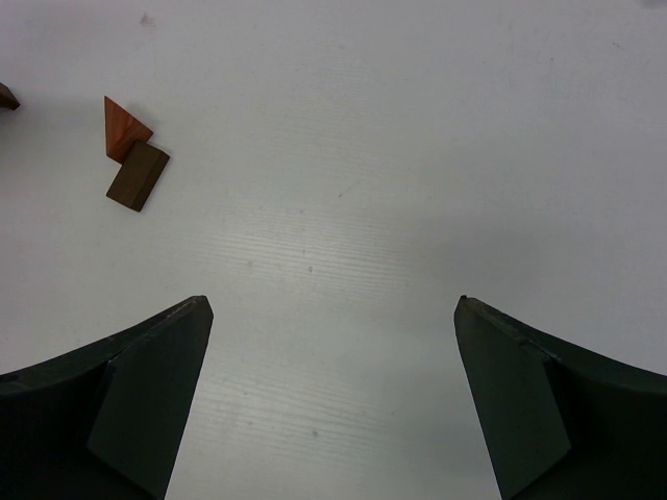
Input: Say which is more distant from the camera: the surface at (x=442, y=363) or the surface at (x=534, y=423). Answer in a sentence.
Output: Between the surface at (x=442, y=363) and the surface at (x=534, y=423), the more distant from the lens is the surface at (x=442, y=363).
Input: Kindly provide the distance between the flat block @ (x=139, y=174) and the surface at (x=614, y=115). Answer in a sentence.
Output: From the flat block @ (x=139, y=174) to the surface at (x=614, y=115) it is 0.409 metres.
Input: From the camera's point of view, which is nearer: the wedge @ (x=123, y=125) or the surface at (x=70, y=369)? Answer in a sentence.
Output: Between the wedge @ (x=123, y=125) and the surface at (x=70, y=369), the one more in the foreground is the surface at (x=70, y=369).
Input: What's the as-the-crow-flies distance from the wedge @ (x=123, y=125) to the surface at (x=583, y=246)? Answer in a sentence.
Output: The distance of the wedge @ (x=123, y=125) from the surface at (x=583, y=246) is about 0.398 metres.
